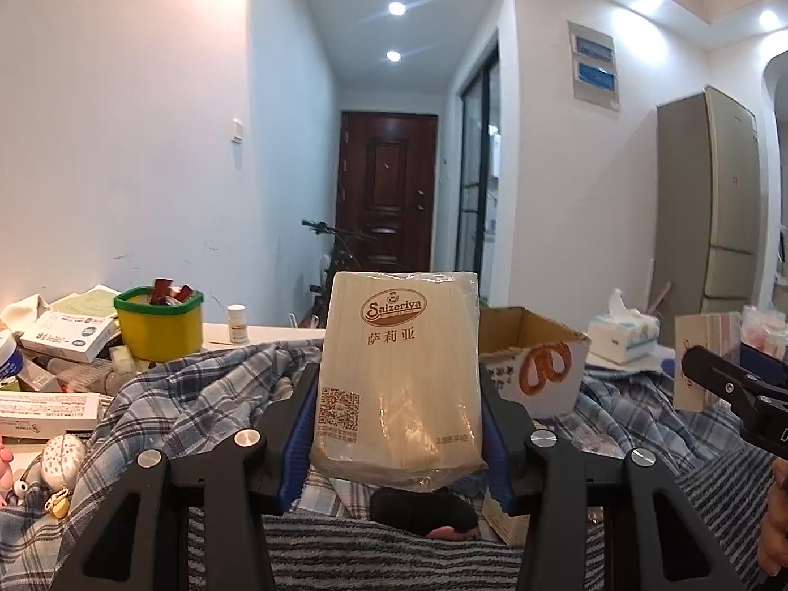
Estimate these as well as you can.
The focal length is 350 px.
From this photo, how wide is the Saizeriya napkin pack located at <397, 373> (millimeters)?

About 47mm across.

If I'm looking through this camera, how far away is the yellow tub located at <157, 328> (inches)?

It's roughly 15.3in from the lens.

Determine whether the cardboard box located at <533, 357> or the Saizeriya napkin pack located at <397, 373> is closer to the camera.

The Saizeriya napkin pack is nearer the lens.

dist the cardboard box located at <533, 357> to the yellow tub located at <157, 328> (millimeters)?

464mm

